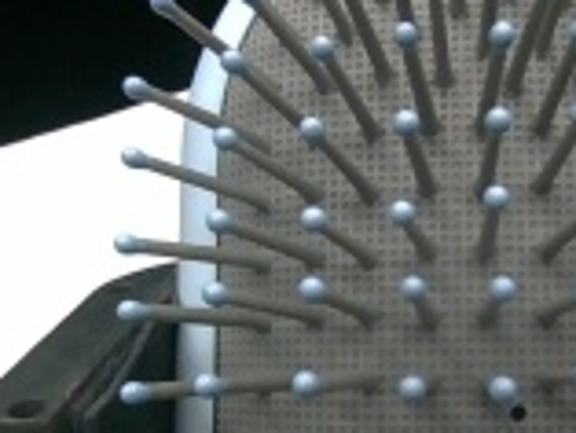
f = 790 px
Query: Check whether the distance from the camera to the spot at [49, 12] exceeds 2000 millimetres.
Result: No
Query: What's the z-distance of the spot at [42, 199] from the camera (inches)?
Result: It's roughly 18.5 inches from the lens.
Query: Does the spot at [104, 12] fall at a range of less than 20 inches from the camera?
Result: No
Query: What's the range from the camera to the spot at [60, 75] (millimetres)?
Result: 1065 millimetres.
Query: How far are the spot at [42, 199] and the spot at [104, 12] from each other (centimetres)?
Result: Just about 66.1 centimetres.
